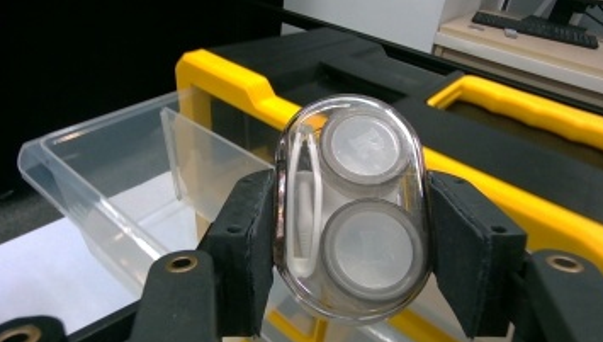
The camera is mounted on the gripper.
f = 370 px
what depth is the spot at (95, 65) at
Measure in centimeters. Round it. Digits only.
125
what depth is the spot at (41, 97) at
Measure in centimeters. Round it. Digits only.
117
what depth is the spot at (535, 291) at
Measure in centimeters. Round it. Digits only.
6
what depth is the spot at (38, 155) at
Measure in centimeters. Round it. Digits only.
18
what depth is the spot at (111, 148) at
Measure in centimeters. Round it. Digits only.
21
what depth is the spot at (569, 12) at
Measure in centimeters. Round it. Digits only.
132
